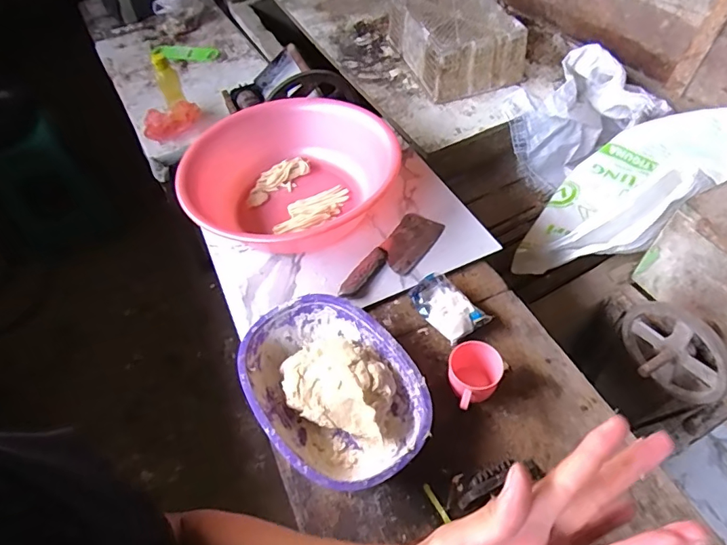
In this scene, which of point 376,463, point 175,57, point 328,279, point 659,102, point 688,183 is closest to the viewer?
point 376,463

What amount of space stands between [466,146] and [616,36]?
70.9 centimetres

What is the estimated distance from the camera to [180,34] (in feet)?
6.476

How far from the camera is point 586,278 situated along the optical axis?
1092 millimetres

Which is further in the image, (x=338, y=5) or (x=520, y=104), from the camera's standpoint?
(x=338, y=5)

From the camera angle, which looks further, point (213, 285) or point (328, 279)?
point (213, 285)

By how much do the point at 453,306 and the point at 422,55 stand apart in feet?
3.657

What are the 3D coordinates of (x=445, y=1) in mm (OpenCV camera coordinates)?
(290, -961, 1704)

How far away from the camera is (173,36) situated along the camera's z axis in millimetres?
1950

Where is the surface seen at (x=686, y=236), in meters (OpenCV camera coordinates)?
(0.589, -0.066, 0.876)

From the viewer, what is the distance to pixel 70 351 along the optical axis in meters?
1.741

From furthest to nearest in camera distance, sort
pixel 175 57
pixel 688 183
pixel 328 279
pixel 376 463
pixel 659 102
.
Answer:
pixel 175 57
pixel 659 102
pixel 688 183
pixel 328 279
pixel 376 463

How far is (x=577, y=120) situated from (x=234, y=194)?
1.092 m

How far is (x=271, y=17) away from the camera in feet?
7.577

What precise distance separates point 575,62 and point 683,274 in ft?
3.036

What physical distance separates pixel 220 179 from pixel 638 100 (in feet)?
4.156

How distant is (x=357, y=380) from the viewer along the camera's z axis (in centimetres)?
66.2

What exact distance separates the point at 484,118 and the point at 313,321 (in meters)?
1.014

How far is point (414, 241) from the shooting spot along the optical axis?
2.941ft

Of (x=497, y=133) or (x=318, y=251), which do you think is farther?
(x=497, y=133)

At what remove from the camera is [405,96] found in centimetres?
159.9

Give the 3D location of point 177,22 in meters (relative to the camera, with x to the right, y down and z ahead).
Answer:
(-0.762, -1.025, 1.965)

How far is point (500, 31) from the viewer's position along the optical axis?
4.927 ft
